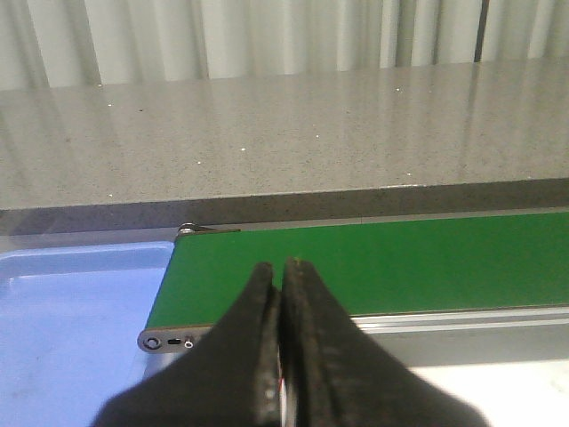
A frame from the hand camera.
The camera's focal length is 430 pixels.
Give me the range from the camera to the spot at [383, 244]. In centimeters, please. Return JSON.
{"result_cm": 48.2}
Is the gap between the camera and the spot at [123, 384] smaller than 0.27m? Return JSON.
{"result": false}
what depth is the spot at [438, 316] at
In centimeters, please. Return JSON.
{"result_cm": 39.2}
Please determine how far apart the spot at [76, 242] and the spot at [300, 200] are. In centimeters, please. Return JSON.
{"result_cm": 30.3}
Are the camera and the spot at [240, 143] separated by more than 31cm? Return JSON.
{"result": true}
